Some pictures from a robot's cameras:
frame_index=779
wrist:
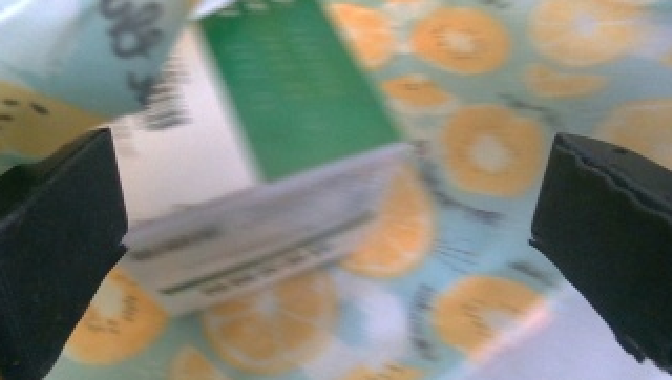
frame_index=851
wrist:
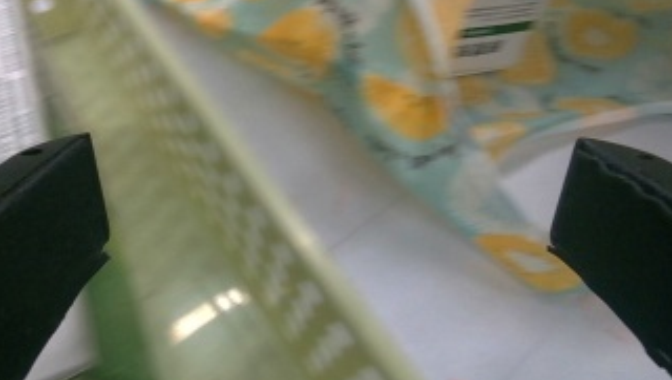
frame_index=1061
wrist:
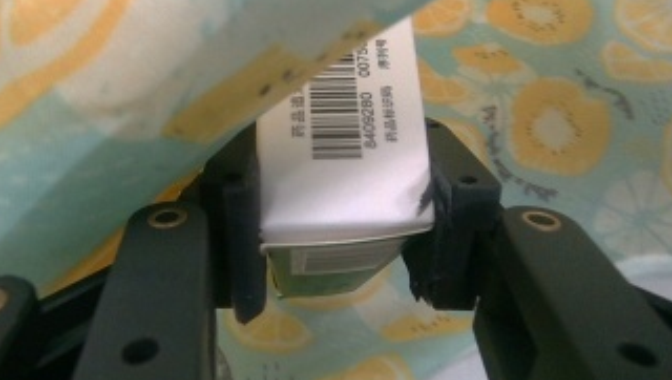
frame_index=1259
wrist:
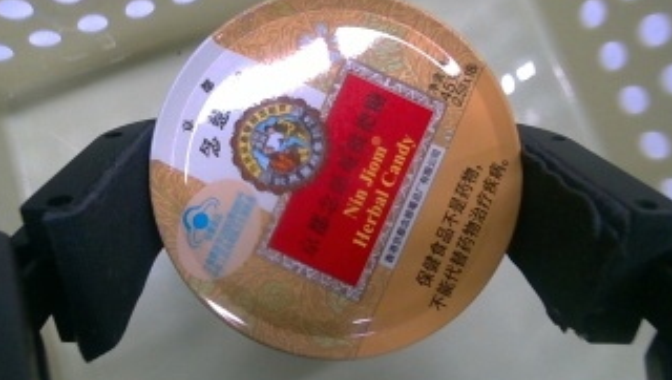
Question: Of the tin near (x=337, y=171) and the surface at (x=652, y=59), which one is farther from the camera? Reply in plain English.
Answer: The surface at (x=652, y=59).

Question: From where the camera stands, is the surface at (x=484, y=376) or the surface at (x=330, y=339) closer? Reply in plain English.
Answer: I'd say the surface at (x=330, y=339).

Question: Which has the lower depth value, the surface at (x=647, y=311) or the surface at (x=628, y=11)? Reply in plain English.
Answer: The surface at (x=647, y=311) sits closer.

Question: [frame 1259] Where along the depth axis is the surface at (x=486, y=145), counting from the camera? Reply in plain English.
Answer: About 81 mm.

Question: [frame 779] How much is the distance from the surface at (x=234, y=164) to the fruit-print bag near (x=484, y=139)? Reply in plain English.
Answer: Around 138 mm, point to point.

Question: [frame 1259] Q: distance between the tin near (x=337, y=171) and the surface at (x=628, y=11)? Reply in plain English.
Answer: ~117 mm

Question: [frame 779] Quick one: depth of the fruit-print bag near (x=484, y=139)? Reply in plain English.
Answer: The fruit-print bag near (x=484, y=139) sits about 212 mm away.

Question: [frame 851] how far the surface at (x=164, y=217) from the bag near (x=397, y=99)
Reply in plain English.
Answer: My estimate is 120 mm.

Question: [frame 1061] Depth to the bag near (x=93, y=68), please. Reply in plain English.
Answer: 71 mm.

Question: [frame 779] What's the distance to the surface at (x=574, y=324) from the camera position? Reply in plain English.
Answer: 186 mm, roughly.

